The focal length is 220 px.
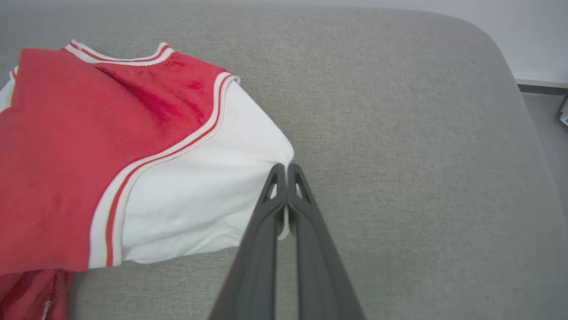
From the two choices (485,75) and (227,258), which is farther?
(485,75)

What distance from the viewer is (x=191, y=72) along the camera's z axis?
0.598ft

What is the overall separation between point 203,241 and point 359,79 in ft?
0.720

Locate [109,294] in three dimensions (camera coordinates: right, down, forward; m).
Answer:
(-0.140, 0.111, 0.167)

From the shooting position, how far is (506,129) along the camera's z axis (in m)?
0.231

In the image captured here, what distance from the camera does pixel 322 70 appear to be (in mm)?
241

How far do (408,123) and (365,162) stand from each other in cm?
6.6

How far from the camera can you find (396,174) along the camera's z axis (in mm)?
204

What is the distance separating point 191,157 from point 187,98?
0.056 metres

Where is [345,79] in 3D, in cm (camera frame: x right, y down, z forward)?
(6.9, -8.6, 23.8)

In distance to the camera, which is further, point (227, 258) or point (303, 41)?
point (303, 41)

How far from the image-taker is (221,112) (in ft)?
0.543

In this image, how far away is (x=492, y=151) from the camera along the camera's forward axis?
0.721 ft

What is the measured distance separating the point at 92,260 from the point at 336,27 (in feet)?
1.085

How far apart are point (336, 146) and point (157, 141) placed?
15.6cm

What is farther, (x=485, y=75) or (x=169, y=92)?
(x=485, y=75)

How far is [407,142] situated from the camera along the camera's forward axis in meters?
0.216

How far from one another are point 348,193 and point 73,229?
0.676 feet

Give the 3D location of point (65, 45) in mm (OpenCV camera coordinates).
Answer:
(-270, -139, 253)

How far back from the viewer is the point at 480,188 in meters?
0.206

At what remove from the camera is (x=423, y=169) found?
0.208m
